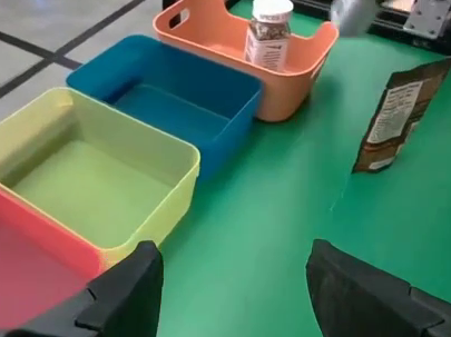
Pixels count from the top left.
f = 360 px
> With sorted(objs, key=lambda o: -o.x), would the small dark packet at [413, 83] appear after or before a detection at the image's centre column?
before
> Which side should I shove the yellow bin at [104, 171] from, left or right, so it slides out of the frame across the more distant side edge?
left
